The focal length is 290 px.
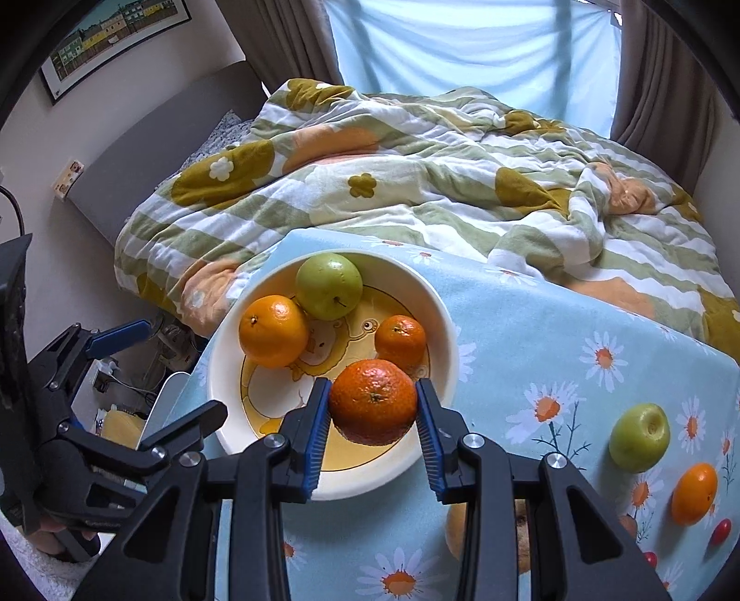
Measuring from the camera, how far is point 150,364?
1.03 meters

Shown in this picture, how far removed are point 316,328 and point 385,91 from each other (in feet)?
4.71

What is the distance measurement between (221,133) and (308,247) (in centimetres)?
109.6

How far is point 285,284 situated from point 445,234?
1.085ft

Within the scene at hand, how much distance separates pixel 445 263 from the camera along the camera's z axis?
262 millimetres

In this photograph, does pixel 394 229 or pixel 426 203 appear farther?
pixel 426 203

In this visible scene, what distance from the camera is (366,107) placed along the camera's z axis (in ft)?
2.05

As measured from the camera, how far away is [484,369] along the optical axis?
0.20m

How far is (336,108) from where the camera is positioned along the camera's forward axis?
67.0cm

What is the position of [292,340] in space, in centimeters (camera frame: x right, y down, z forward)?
(-5.8, 1.8, 20.5)

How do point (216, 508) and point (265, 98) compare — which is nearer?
point (216, 508)

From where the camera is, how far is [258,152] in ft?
2.13

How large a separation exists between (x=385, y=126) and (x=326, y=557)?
858 millimetres

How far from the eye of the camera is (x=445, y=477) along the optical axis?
67 millimetres

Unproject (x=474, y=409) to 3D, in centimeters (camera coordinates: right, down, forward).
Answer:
(7.7, 6.9, 19.1)

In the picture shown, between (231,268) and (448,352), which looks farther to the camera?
(231,268)

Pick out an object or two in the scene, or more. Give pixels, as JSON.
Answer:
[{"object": "small orange citrus", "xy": [694, 493]}]

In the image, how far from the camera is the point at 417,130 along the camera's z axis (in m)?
0.66
